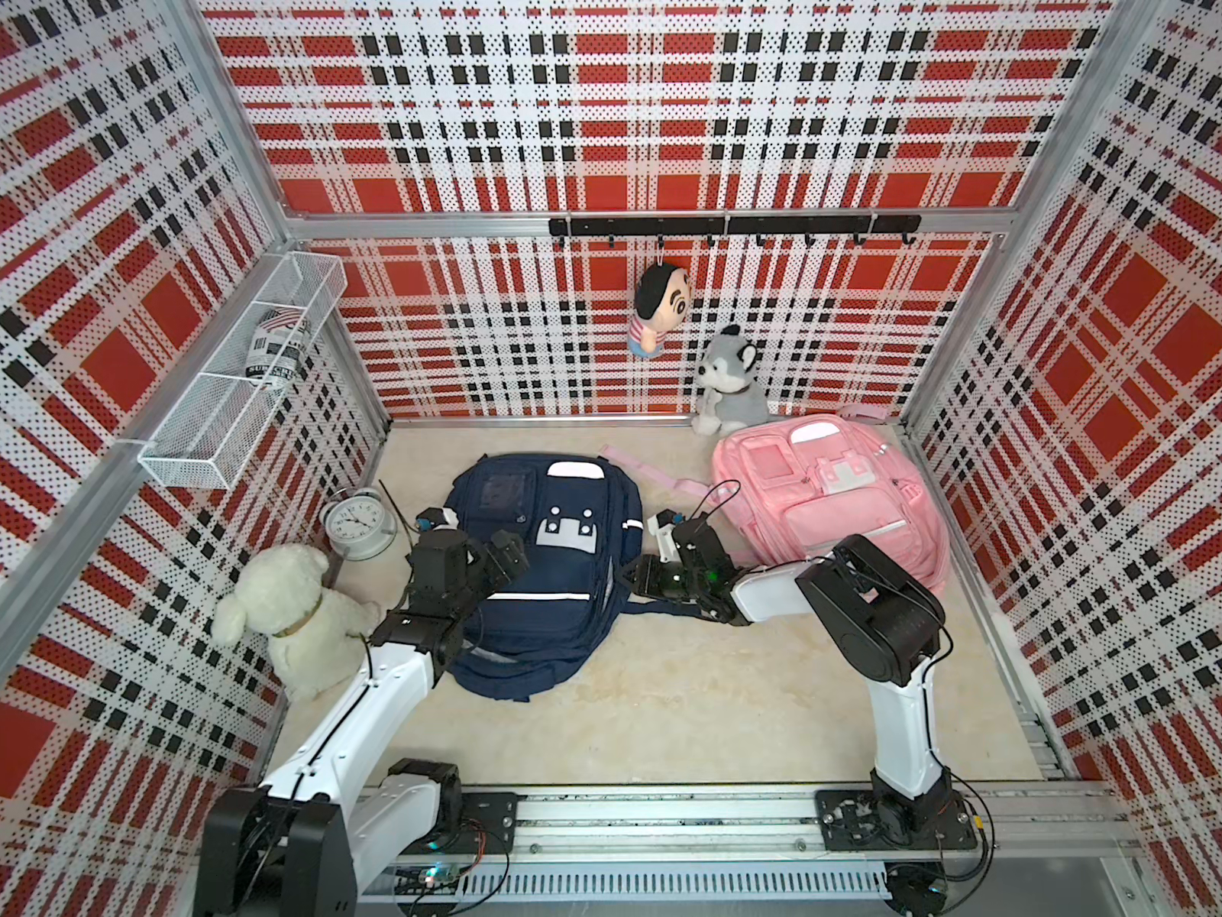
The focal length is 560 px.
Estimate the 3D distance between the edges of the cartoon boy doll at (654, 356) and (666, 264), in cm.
15.5
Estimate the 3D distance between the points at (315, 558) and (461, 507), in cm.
26.5
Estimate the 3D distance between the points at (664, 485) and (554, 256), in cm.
47.6
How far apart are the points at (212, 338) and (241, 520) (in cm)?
26.4
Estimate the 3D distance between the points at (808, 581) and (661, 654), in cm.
40.4
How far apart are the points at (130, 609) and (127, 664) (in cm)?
6.1
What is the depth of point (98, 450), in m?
0.608
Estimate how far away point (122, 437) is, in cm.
62.7
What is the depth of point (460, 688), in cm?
85.1
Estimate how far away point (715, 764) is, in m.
0.804
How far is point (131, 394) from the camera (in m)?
0.655
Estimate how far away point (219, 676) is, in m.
0.782
